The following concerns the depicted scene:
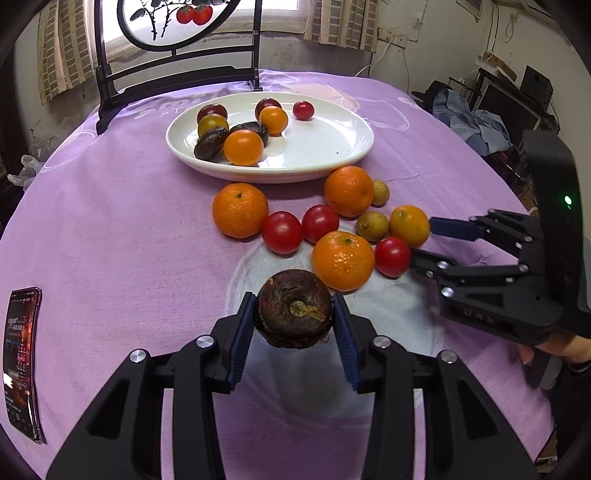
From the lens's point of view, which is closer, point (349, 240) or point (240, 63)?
point (349, 240)

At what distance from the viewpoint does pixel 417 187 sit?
0.25m

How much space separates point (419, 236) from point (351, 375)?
0.13m

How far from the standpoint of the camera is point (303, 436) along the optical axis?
3.74 inches

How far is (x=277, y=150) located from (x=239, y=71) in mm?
298

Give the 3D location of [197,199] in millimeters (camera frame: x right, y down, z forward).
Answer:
(-91, -38, 199)

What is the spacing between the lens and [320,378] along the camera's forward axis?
0.12 metres

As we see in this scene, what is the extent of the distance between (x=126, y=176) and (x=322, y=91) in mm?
398

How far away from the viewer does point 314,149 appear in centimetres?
25.8

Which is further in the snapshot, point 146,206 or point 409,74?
point 409,74

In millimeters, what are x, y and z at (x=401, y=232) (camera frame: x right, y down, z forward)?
(84, -6, 170)

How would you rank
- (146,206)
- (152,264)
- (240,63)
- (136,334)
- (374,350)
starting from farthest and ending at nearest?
(240,63)
(146,206)
(152,264)
(136,334)
(374,350)

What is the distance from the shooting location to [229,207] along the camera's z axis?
0.16m

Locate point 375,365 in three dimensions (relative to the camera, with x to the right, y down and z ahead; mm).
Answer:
(28, 44, 68)

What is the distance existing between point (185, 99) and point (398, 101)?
0.48 m

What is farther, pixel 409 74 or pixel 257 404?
pixel 409 74

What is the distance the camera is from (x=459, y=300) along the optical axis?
0.10 meters

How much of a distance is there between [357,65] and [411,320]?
4.048 ft

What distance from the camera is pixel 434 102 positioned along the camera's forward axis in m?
0.83

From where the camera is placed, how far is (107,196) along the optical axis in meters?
0.19

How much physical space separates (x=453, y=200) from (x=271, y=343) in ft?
0.91

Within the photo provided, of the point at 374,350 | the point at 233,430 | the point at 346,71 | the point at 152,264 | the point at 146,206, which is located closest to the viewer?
the point at 374,350

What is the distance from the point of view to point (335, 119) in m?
0.31
